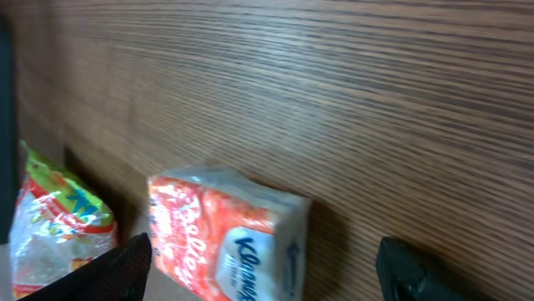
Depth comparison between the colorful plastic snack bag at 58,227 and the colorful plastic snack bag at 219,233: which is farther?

the colorful plastic snack bag at 58,227

